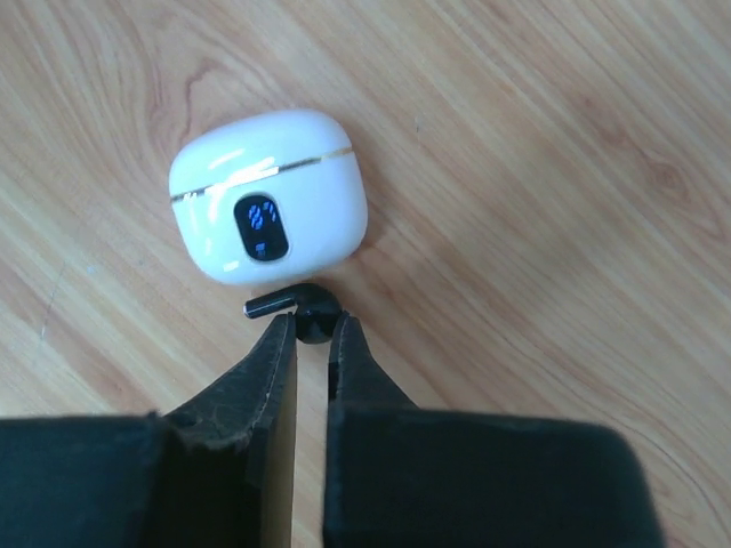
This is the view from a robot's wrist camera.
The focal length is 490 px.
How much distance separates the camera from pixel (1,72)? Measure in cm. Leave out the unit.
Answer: 14.7
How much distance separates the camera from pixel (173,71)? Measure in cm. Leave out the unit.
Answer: 14.2
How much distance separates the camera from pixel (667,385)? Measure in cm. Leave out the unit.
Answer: 15.2
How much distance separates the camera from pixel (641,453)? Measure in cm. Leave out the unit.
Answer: 15.8
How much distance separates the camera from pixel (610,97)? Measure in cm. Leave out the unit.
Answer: 13.3
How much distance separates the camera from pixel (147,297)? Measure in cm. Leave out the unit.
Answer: 16.2
